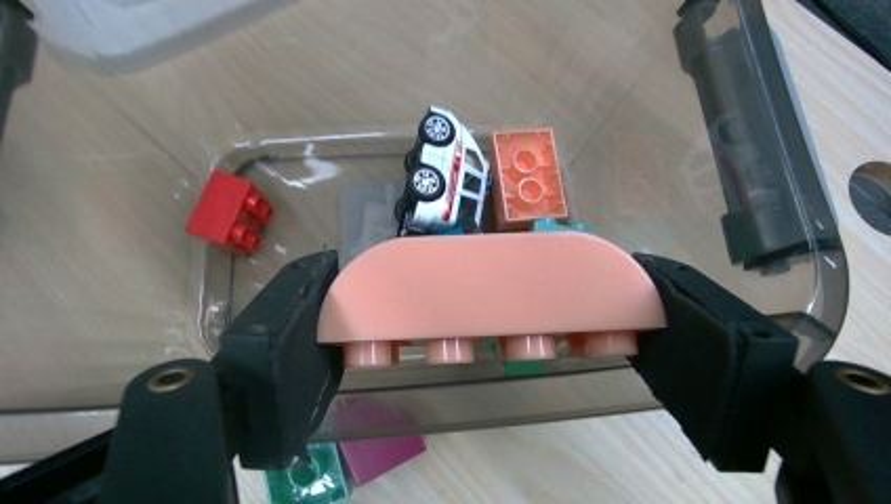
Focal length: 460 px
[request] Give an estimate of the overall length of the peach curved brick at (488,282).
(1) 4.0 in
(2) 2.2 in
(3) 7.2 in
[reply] 2
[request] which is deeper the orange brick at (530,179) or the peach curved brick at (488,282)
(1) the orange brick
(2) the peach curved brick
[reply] 1
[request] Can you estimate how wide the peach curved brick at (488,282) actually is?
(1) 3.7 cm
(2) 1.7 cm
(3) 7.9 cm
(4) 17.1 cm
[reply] 2
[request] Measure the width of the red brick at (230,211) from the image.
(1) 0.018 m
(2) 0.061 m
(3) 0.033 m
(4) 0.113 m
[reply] 3
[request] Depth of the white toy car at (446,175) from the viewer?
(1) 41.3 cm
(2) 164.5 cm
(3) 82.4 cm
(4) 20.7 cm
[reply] 4
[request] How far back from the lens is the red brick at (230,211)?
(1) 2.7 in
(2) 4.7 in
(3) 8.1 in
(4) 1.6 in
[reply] 3
